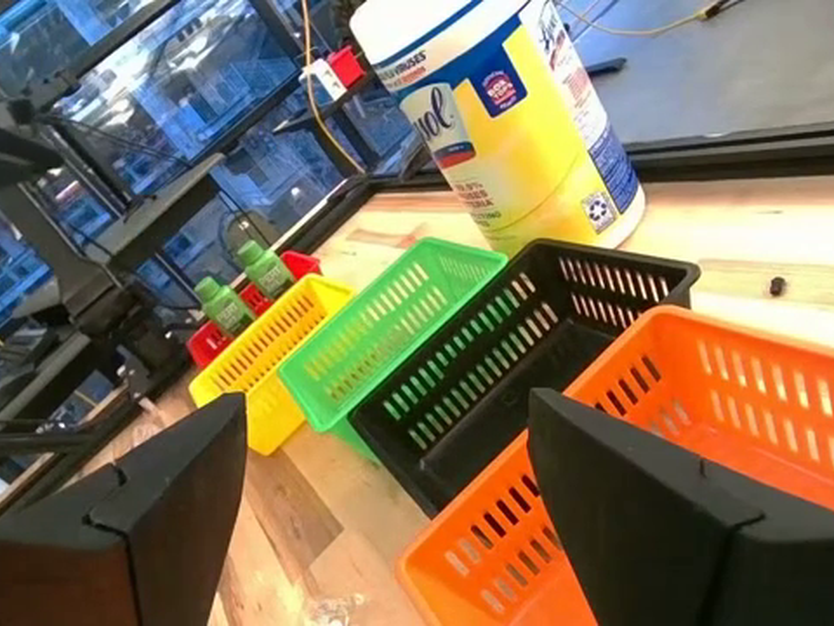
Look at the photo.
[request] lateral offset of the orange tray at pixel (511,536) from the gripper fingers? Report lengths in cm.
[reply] 5.6 cm right.
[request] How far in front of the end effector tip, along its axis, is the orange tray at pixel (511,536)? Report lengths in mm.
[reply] 83 mm.
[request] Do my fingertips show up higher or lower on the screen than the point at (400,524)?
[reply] Higher.
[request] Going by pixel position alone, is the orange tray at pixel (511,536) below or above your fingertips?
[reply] Below.
